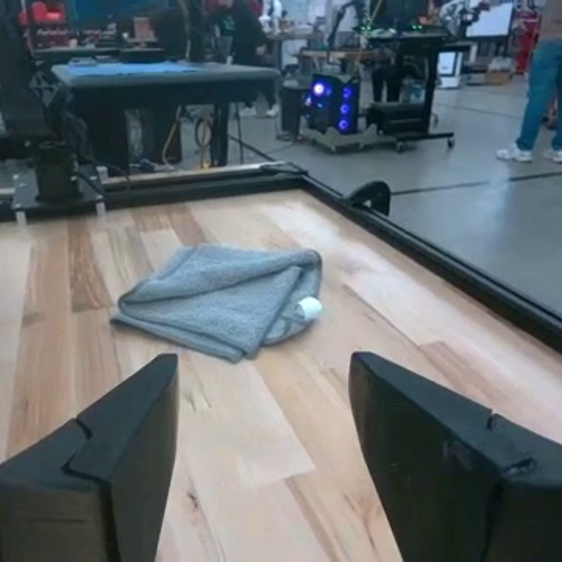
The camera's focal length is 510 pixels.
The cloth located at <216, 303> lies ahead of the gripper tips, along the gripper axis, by 0.318 m.
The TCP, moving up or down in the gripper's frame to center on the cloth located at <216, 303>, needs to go 0.119 m down.
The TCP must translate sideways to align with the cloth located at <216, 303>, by 0.010 m to the left.
